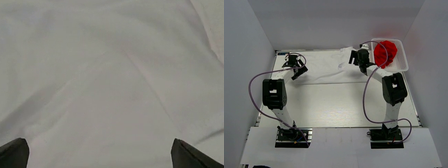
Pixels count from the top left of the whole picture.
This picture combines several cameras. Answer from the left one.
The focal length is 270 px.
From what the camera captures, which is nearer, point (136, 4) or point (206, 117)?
point (206, 117)

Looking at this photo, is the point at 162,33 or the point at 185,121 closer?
the point at 185,121

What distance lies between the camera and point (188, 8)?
27.4 cm

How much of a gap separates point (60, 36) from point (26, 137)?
114mm

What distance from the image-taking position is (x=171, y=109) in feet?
0.812

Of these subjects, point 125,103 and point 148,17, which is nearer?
point 125,103

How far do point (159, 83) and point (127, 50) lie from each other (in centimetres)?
4.6

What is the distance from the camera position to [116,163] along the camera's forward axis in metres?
0.242

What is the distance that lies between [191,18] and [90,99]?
0.414 feet

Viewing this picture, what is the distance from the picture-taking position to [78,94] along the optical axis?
27.0 cm

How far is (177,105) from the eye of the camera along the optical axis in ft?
0.812

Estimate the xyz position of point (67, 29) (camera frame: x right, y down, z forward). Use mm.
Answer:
(-48, -58, 295)

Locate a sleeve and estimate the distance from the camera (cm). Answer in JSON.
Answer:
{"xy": [220, 105], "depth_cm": 24.0}

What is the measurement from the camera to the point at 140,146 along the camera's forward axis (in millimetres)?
243

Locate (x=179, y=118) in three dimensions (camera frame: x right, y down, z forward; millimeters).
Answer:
(61, 31, 244)

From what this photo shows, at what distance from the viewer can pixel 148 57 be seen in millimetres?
267

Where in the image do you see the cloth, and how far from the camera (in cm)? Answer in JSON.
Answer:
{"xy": [96, 64], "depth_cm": 27.6}

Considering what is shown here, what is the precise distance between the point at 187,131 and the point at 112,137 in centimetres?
6.9

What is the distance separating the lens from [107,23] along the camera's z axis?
28.8cm
